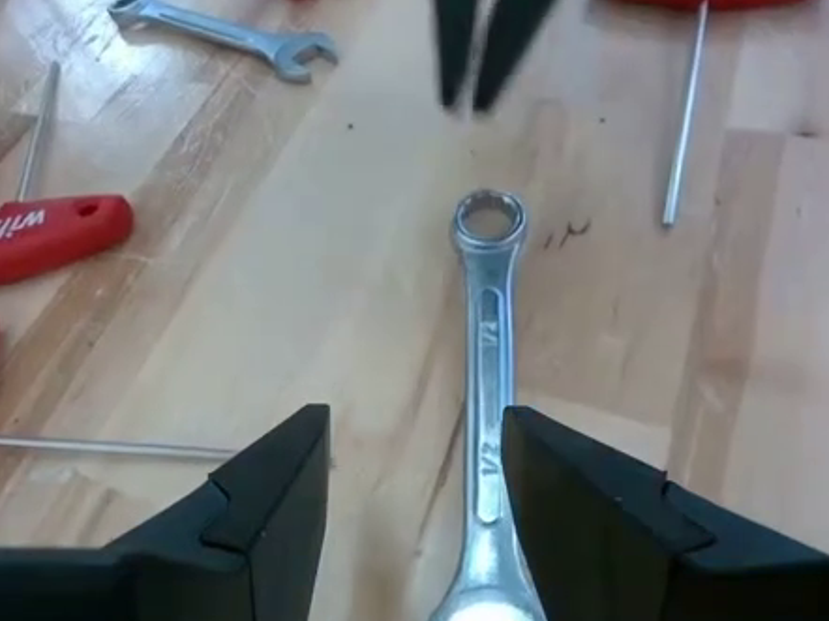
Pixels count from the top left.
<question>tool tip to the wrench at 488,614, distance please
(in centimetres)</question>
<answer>4.4</answer>
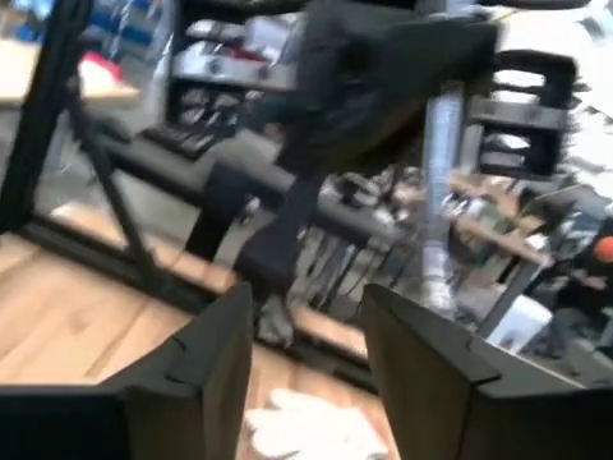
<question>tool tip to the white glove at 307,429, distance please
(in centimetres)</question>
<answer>42.9</answer>
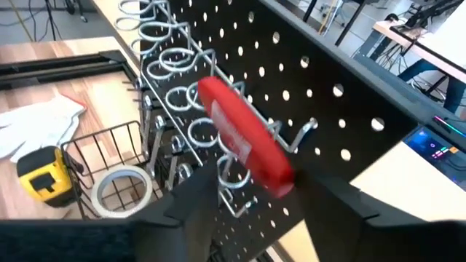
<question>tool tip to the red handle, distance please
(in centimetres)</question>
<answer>1.7</answer>
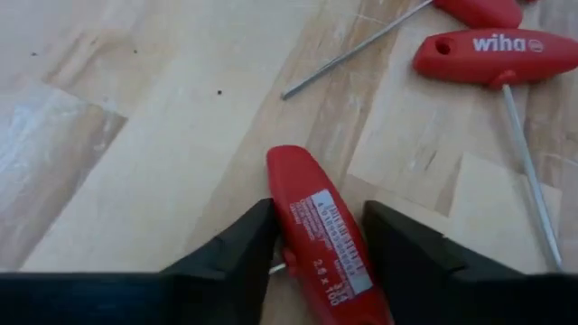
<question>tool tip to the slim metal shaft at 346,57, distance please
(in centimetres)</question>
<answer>6.6</answer>
